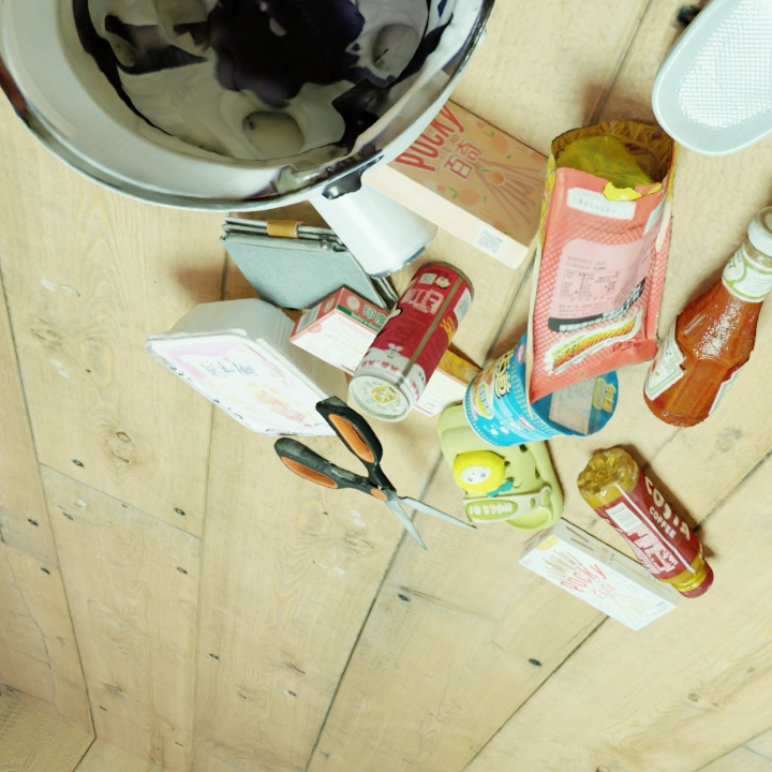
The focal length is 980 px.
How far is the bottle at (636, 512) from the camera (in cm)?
92.2
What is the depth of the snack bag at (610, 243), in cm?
68.4
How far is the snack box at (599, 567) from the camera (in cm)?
104.5
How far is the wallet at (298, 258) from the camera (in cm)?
82.7
